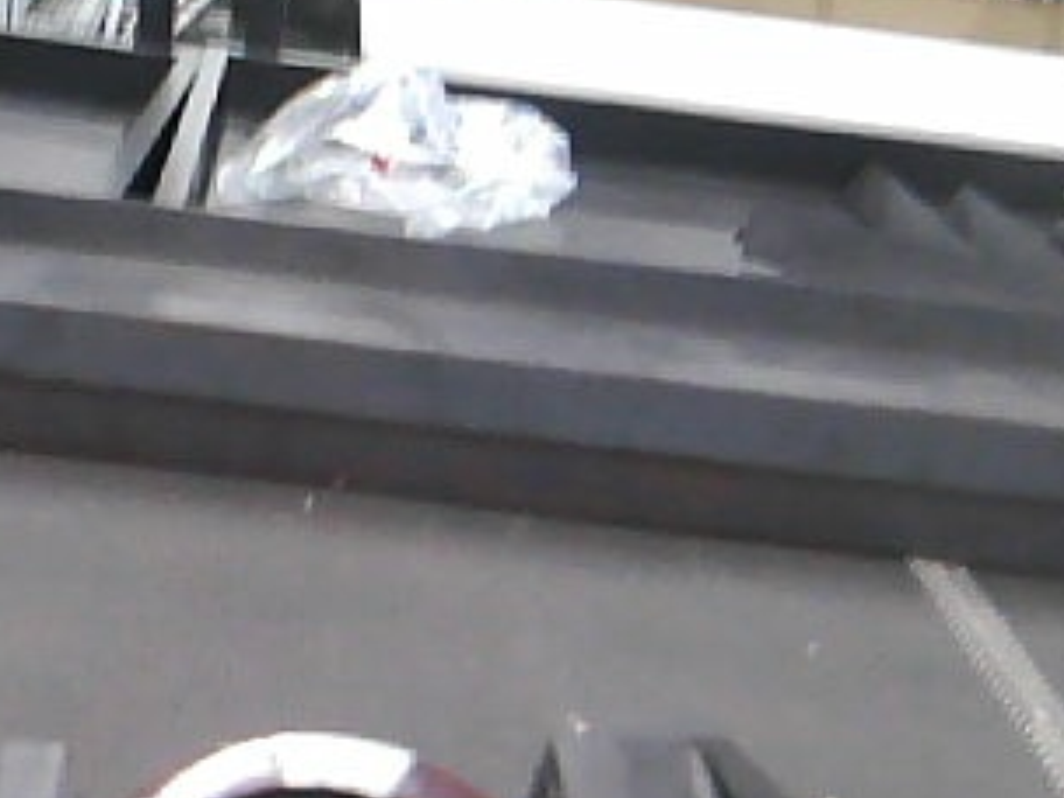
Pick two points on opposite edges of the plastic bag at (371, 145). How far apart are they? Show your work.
Real span ≈ 27.2 cm
Edges: (263, 128), (571, 178)
Span in pixels = √((571 − 263)² + (178 − 128)²) = 312 px
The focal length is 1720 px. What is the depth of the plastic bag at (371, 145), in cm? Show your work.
Depth = focal length × real span ÷ span in pixels = 1720 × 27.2 ÷ 312 = 149.9 cm
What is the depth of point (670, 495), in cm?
79.9
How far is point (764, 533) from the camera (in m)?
0.806
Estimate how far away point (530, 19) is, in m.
2.159
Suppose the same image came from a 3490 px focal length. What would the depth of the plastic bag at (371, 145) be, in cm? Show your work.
Depth = focal length × real span ÷ span in pixels = 3490 × 27.2 ÷ 312 = 304.3 cm
